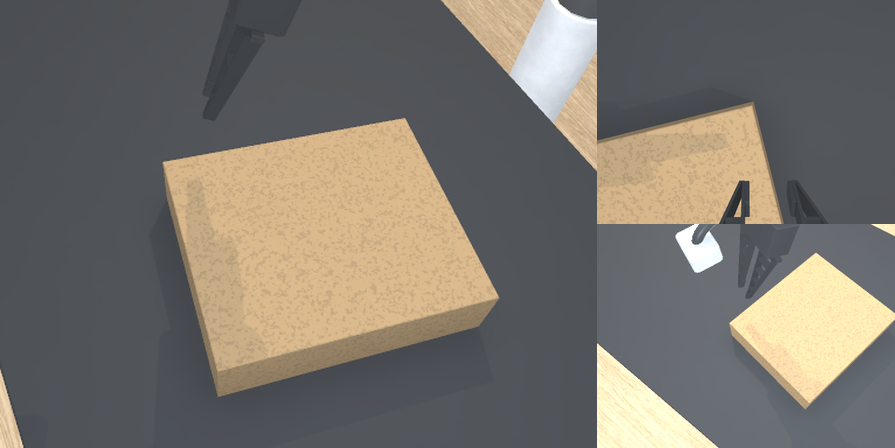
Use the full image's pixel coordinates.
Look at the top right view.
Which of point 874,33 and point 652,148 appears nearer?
point 652,148

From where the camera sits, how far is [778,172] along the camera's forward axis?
261mm

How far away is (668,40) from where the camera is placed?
0.253m

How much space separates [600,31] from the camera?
0.256 metres

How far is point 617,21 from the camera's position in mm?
254

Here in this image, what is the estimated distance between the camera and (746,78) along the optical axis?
0.830 feet

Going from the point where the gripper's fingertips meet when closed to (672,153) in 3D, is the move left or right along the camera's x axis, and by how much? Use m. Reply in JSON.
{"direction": "left", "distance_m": 0.072}

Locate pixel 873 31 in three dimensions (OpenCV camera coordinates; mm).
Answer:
(121, -76, 243)

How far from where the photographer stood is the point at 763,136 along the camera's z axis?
258mm

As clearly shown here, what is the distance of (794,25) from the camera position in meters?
0.246

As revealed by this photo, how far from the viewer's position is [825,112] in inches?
9.93

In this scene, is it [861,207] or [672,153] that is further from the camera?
[861,207]

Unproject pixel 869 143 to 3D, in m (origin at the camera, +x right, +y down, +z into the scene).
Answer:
(0.123, 0.031, 0.253)

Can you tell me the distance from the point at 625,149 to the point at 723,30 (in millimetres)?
141

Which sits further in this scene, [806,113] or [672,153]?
[806,113]

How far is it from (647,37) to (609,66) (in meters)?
0.049

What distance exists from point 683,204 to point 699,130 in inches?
2.50

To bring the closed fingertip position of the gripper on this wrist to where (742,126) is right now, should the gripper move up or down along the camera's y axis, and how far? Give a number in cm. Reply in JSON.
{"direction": "up", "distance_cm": 3.1}

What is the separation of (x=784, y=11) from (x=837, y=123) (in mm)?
121

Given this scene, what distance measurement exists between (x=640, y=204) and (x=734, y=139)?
9.7cm

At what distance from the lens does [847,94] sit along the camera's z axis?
0.819 ft

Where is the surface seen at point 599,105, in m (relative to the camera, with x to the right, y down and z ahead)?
(-0.152, -0.006, 0.263)

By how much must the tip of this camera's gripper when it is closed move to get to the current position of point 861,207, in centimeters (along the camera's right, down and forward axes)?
(10.5, 5.5, 11.8)

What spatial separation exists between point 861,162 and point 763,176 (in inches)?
4.49

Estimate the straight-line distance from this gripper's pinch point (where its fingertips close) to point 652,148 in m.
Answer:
0.109
